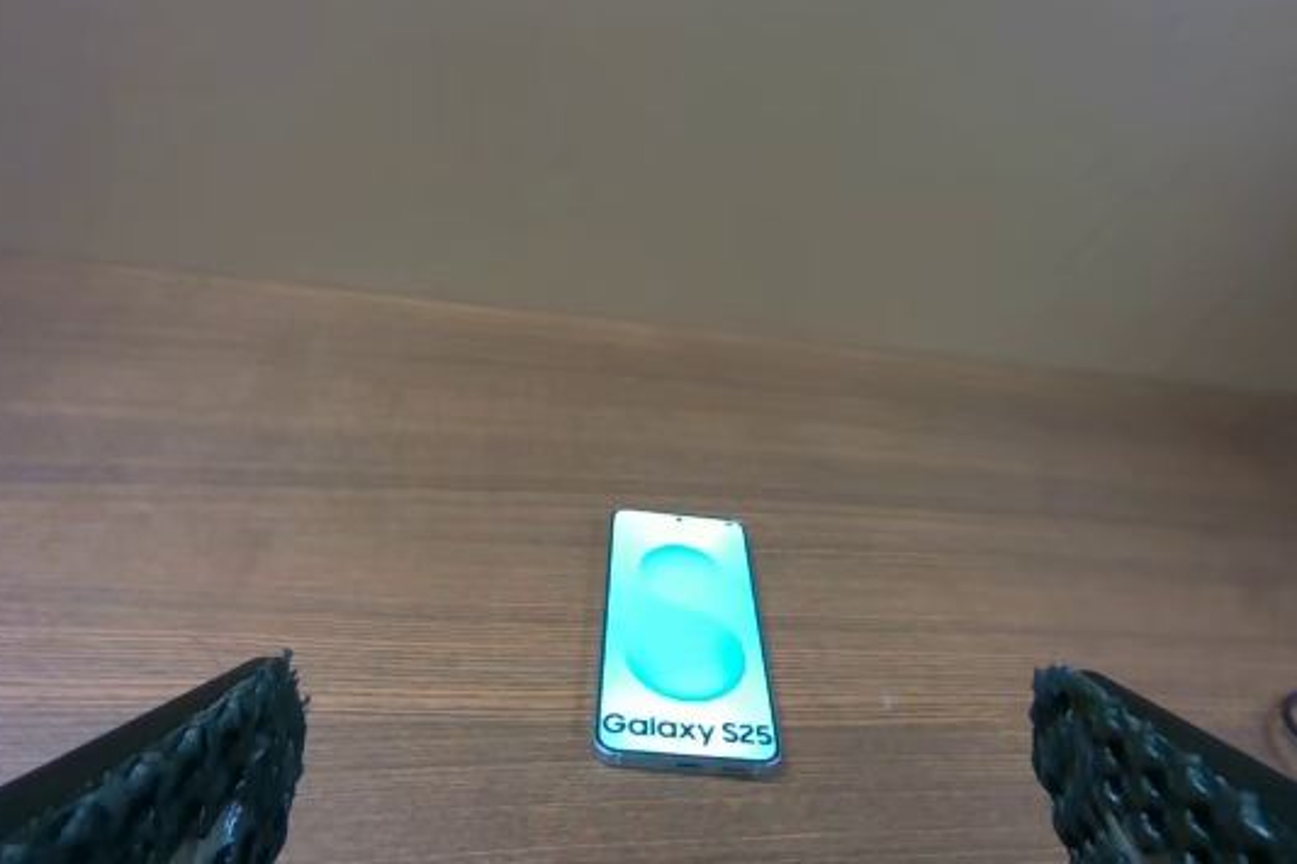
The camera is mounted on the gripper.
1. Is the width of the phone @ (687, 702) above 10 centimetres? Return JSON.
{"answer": false}
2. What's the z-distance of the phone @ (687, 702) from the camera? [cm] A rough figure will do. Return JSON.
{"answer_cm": 31}
